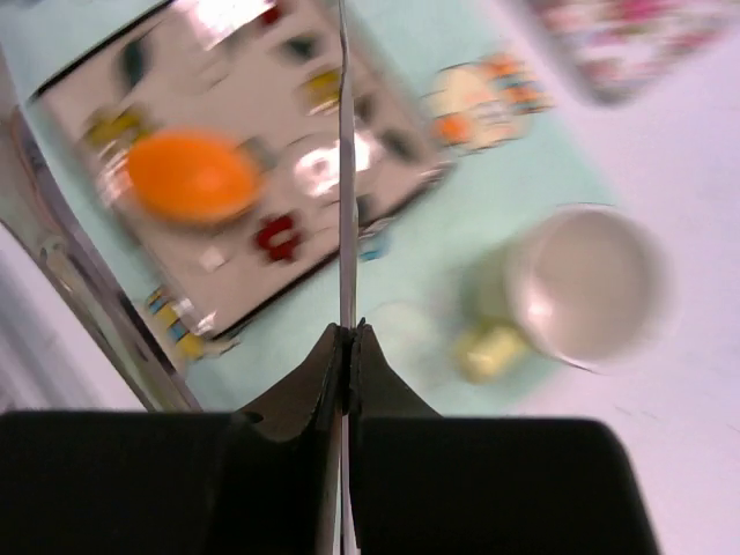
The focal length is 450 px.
Please report the distance between the lens and the spot at pixel 229,396. Answer in a sentence. The spot at pixel 229,396 is at a depth of 31.4 centimeters.
Of the spot at pixel 554,150 and the spot at pixel 155,195, which sits deeper in the scene? Answer in a sentence. Between the spot at pixel 554,150 and the spot at pixel 155,195, the more distant from the lens is the spot at pixel 554,150.
What is the distance between the camera and the spot at pixel 87,140? Tell me briefly. The spot at pixel 87,140 sits 30.4 centimeters from the camera.
For this image, determine the depth of the spot at pixel 709,41. Tell me briefly. The depth of the spot at pixel 709,41 is 35.9 centimeters.
The spot at pixel 572,51 is how far from the camera? Answer in a sentence. The estimated depth of the spot at pixel 572,51 from the camera is 35.0 centimeters.
Distance from the spot at pixel 572,51 to the spot at pixel 554,150? Answer in a sentence. The direct distance between the spot at pixel 554,150 and the spot at pixel 572,51 works out to 8.2 centimeters.
